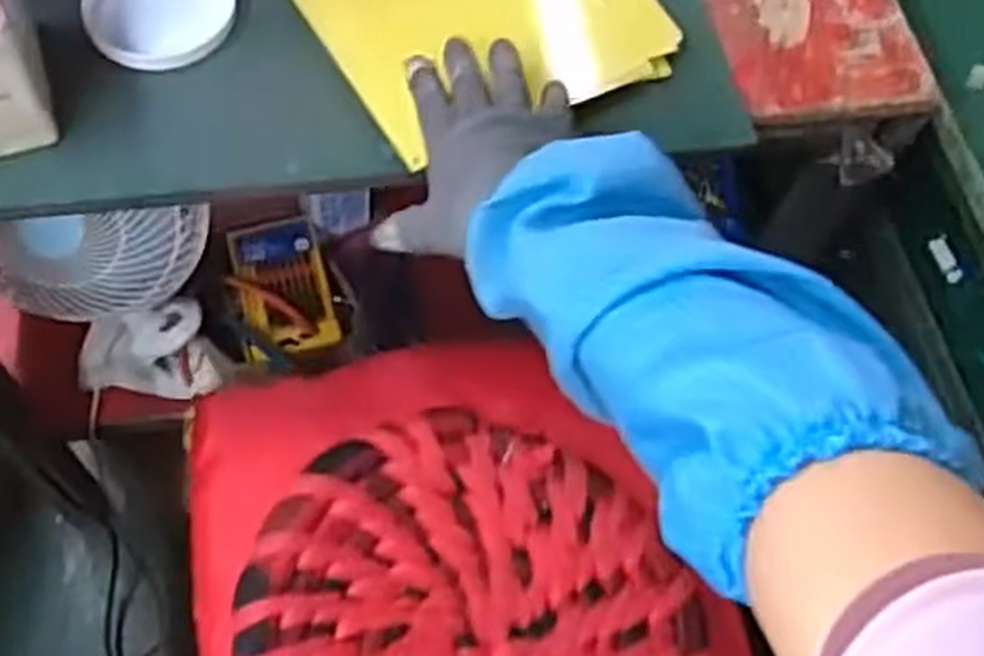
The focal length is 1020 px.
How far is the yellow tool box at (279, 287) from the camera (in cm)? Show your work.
Opposite edges: (265, 223), (302, 358)
Real size ≈ 13.7 cm
Apparent size = √((302 - 265)² + (358 - 223)²) = 140 px
Distance from the camera = focal length × real size / apparent size = 1020 × 13.7 / 140 = 99.8 cm
